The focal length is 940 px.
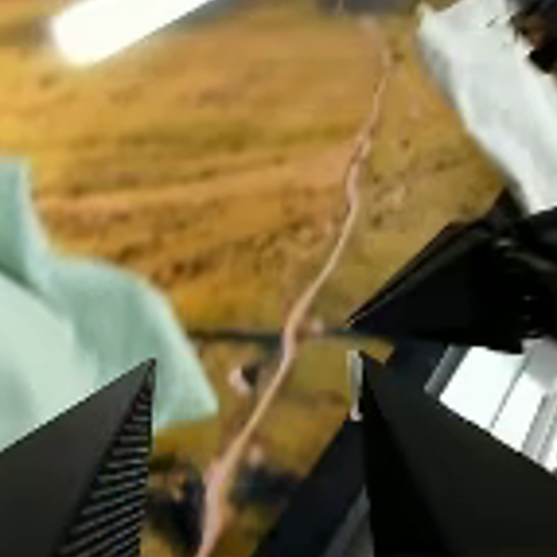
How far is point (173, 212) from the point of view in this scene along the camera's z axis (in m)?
0.579

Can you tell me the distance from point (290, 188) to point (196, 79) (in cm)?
10.2

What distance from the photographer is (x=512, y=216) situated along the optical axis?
0.891m

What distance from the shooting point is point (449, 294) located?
1.456ft

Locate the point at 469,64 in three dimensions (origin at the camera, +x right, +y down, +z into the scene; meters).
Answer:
(0.178, -0.201, 0.875)

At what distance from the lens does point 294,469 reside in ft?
1.952

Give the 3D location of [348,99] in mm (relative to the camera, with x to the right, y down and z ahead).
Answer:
(56, -144, 751)

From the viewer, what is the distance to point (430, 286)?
1.452 ft

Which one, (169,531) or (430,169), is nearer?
(169,531)

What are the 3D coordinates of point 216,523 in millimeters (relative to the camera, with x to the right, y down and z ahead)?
(-35, 140, 536)

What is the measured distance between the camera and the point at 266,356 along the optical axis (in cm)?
60.5

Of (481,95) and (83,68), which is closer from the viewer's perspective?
(83,68)

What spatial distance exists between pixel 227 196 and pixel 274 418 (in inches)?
5.84

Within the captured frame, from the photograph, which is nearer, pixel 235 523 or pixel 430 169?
pixel 235 523

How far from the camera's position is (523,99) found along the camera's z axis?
3.041 feet

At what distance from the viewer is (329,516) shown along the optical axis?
60.5 cm

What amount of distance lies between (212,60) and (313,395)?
0.241 m

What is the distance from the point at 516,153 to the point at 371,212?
0.239 m

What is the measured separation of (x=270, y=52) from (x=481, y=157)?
27.0cm

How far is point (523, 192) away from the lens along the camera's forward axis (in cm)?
89.6

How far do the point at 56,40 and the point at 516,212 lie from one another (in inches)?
19.92
